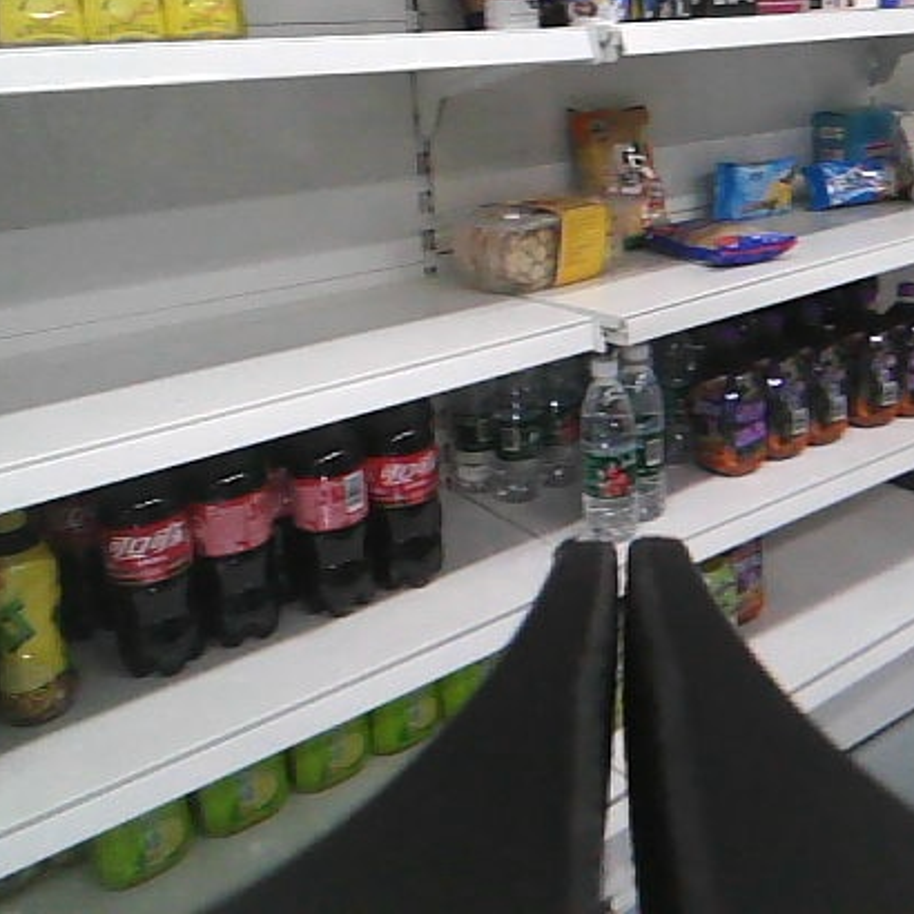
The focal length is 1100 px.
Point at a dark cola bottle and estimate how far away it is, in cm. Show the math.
Position in the image: (402, 455)
Endpoints: (368, 495), (437, 492)
Size in the image = √((437 - 368)² + (495 - 492)²) = 69 px
Physical size ≈ 7.3 cm
Depth = focal length · physical size / size in the image = 1100 · 7.3 / 69 = 116.4 cm
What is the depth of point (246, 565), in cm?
109.4
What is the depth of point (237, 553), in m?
1.084
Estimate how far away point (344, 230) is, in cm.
131.0
